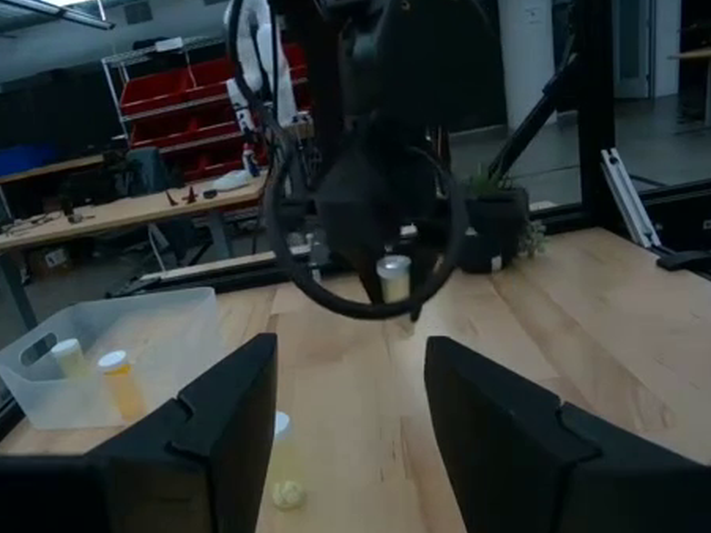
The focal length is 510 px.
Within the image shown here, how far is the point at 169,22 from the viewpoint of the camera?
451.4 cm

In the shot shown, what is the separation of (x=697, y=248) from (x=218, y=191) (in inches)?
85.21

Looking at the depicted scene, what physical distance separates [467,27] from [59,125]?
502.6 cm

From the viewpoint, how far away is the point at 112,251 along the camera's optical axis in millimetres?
4189

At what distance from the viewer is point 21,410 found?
1.681 ft

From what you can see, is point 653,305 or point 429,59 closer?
point 429,59

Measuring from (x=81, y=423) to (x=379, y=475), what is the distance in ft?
0.997

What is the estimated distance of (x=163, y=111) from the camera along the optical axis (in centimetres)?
377.4

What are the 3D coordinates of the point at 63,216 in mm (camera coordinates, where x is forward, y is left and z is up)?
(2846, 1706, 291)

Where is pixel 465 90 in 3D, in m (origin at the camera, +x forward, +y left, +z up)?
(0.262, -0.055, 0.088)

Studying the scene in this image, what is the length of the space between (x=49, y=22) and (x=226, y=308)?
5.117 m

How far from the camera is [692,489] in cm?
4.4

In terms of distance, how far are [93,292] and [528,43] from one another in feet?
13.129

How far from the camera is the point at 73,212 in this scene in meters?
2.856

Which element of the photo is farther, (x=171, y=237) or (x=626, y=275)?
(x=171, y=237)

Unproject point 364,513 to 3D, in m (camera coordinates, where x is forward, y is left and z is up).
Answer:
(0.323, -0.006, -0.157)

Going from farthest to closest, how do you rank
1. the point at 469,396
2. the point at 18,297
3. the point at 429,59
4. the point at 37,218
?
the point at 37,218
the point at 18,297
the point at 429,59
the point at 469,396

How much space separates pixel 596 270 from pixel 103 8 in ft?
17.001

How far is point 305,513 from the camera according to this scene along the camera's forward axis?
329 mm

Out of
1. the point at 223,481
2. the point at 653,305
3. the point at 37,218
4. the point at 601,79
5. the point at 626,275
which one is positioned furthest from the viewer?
the point at 37,218

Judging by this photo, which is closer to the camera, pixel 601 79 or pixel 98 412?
pixel 98 412

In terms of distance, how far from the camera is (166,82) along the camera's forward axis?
3.922 m

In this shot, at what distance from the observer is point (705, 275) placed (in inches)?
22.46
